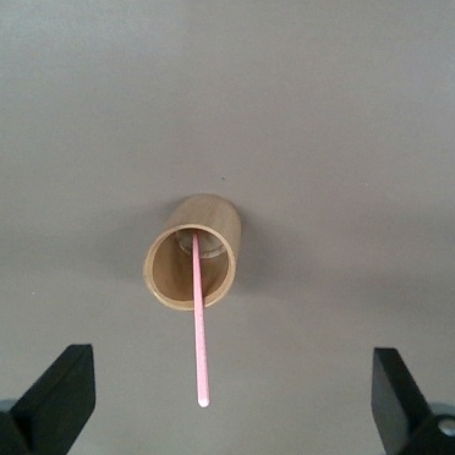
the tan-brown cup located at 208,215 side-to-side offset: 4.4 centimeters left
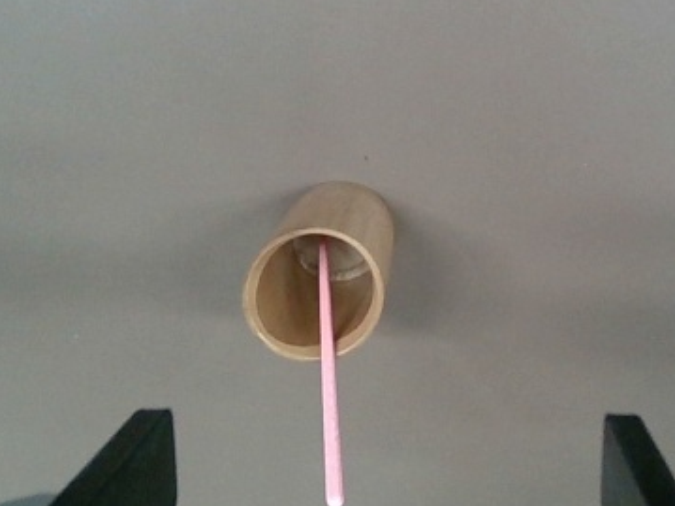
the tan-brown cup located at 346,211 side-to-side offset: 4.8 centimeters left
